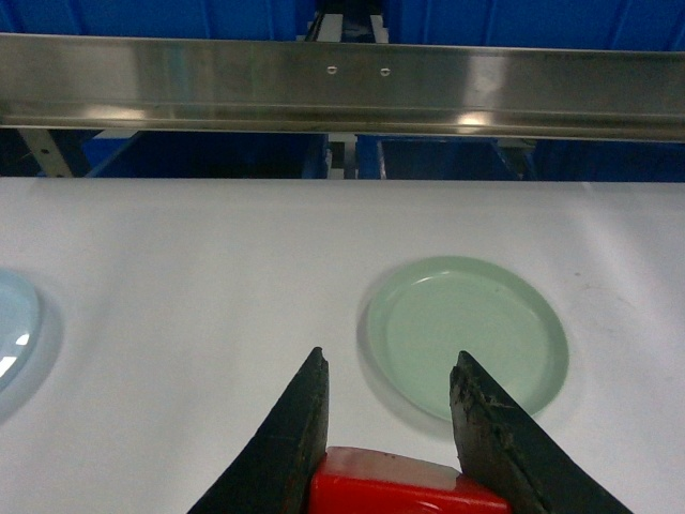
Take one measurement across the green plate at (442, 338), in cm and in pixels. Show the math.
Actual span ≈ 18.7 cm
Opposite edges: (369, 343), (562, 330)
Span in pixels = sqrt((562 - 369)^2 + (343 - 330)^2) = 193 px
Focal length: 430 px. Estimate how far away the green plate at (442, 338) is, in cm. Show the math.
Depth = focal length * actual span / span in pixels = 430 * 18.7 / 193 = 41.7 cm
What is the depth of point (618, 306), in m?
0.438
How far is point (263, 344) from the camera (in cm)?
40.0
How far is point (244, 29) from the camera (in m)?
0.435
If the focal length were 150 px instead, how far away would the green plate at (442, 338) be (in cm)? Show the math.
Depth = focal length * actual span / span in pixels = 150 * 18.7 / 193 = 14.5 cm
